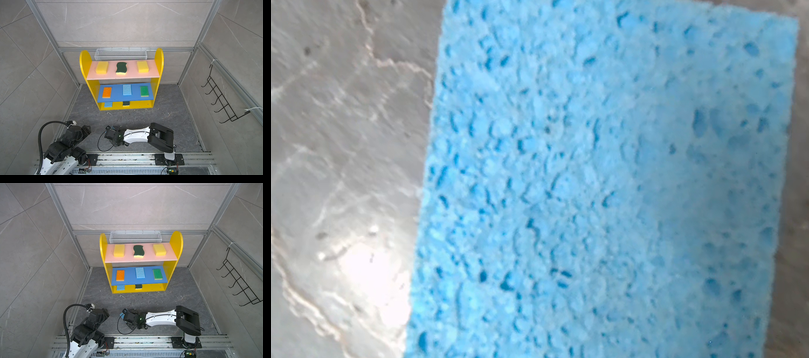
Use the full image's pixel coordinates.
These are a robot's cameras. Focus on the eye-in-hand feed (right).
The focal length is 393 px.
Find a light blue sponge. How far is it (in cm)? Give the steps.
Location: (597, 195)
Edge pixels: (414, 267), (769, 307)
Apparent size = sqrt((769 - 414)^2 + (307 - 267)^2) = 357 px
Actual size: about 7.4 cm
Distance from the camera = focal length * actual size / apparent size = 393 * 7.4 / 357 = 8.1 cm
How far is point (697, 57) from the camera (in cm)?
8.4
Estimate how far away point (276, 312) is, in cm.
9.8
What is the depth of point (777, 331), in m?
0.104
